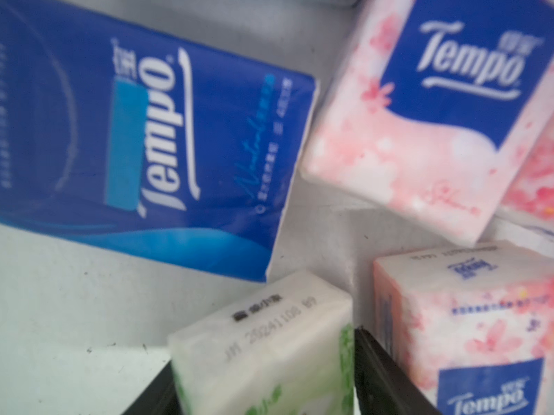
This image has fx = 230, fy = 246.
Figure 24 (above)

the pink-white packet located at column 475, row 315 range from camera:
0.070 m
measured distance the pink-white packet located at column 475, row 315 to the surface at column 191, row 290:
0.093 m
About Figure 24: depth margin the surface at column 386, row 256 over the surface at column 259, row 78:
0.041 m
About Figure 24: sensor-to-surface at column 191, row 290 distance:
0.089 m
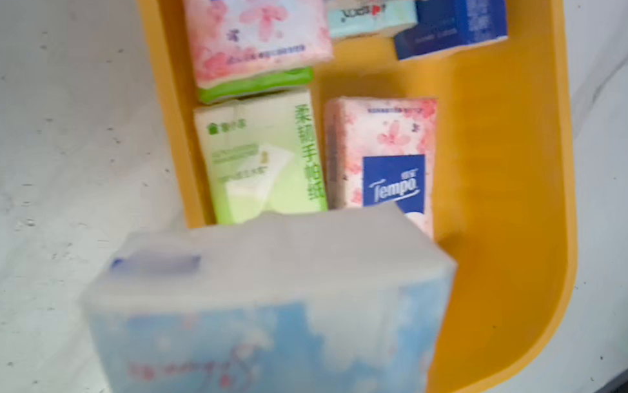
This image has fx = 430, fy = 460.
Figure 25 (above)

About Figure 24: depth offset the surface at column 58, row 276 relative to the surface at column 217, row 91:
0.037 m
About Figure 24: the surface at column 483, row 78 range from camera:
0.051 m
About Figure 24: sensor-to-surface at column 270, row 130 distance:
0.050 m
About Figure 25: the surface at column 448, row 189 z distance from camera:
0.245 m
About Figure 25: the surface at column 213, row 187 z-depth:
0.175 m
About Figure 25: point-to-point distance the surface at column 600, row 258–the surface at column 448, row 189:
0.133 m
